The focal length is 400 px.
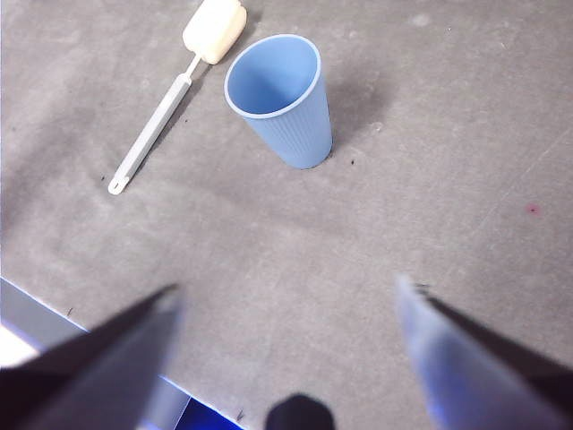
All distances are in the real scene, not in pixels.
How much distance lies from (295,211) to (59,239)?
28.1 cm

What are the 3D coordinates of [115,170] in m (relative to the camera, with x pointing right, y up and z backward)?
(-0.212, 0.052, -0.485)

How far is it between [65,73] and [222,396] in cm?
66.7

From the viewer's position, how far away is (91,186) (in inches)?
19.09

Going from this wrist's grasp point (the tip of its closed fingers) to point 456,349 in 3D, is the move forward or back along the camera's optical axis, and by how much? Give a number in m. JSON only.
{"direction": "back", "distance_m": 0.050}

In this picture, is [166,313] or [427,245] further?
[427,245]

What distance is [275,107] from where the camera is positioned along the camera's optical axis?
1.307ft

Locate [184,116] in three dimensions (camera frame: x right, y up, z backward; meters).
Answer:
(-0.131, 0.117, -0.488)

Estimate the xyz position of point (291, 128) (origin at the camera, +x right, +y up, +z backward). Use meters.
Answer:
(-0.002, 0.070, -0.332)

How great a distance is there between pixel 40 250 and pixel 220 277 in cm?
23.5

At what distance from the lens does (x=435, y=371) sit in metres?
0.093

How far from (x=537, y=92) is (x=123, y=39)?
1.742ft

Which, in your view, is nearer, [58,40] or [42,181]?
[42,181]

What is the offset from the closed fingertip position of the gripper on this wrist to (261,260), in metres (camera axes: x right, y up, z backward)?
(-0.030, -0.018, -0.250)

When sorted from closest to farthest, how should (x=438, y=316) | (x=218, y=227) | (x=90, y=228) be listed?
1. (x=438, y=316)
2. (x=218, y=227)
3. (x=90, y=228)

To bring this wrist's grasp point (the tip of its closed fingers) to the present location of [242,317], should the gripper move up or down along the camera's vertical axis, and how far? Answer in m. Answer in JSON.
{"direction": "down", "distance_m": 0.068}

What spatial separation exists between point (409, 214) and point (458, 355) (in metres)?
0.286

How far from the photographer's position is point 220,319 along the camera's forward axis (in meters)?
0.371

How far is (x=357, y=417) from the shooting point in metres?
0.069

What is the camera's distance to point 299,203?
396 mm

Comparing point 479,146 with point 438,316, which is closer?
point 438,316

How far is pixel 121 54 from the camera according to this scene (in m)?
0.571

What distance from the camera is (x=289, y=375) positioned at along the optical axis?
13.18 inches

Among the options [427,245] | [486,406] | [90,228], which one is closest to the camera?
[486,406]

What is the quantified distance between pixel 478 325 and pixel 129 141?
48.8 centimetres

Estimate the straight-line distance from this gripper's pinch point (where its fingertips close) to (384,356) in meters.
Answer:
0.216

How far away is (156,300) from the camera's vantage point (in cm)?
9.7
